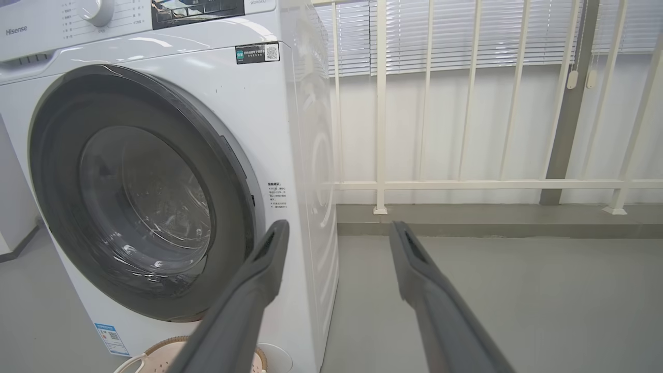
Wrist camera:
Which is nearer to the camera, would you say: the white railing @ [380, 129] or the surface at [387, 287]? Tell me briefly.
Looks like the surface at [387, 287].
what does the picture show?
It shows a gripper's two dark fingers pointing toward a room with a white front-load washer on the left and a white railing along the back.
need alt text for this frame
A robot gripper in front of a white front-loading washing machine, with a white railing and blinds behind.
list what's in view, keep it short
washing machine, gripper fingers, white railing, window blinds, part of a basket, grey floor
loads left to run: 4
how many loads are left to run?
There are 4 loads left to run.
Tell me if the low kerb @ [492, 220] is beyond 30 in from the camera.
Yes.
